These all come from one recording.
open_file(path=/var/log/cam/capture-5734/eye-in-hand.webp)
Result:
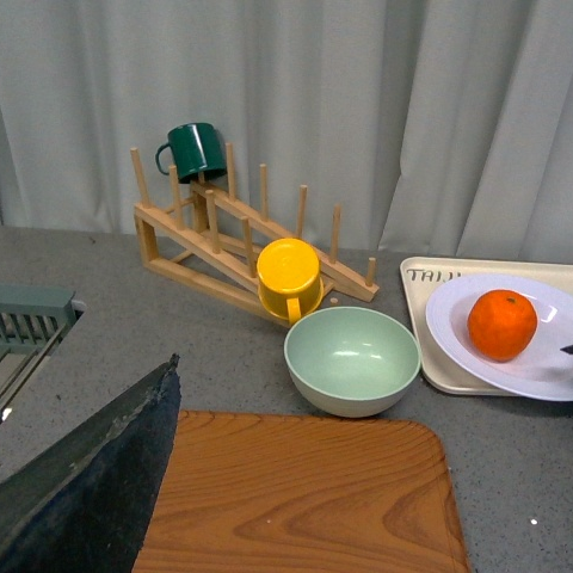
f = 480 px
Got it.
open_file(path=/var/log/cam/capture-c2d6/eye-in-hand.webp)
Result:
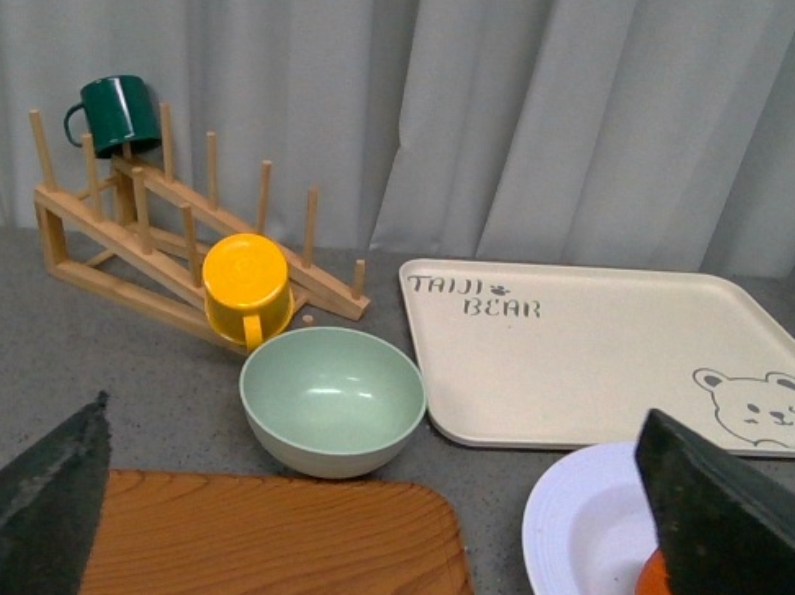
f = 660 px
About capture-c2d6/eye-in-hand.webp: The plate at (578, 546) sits 0.381 m from the gripper's fingertips.
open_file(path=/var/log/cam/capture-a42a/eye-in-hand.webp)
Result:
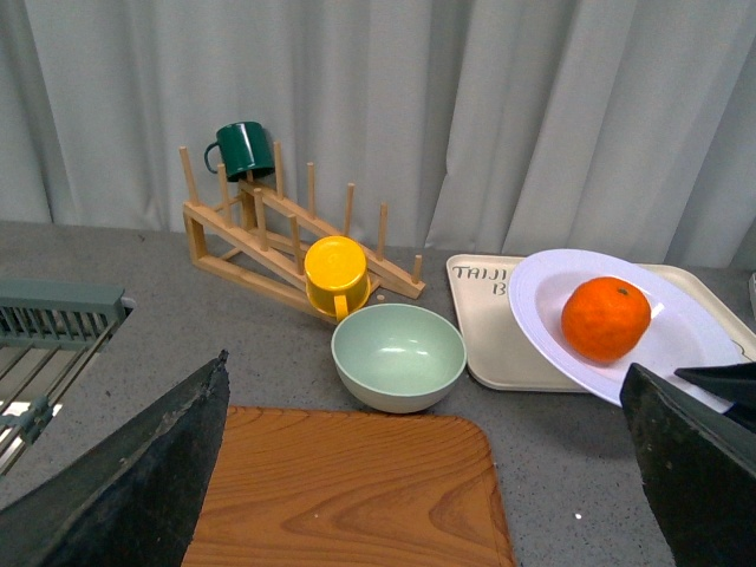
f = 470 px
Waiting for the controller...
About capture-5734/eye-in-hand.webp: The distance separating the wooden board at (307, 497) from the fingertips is 0.325 m.
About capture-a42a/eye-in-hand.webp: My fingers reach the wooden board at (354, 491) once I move 0.028 m left, 0.272 m down and 0.175 m forward.
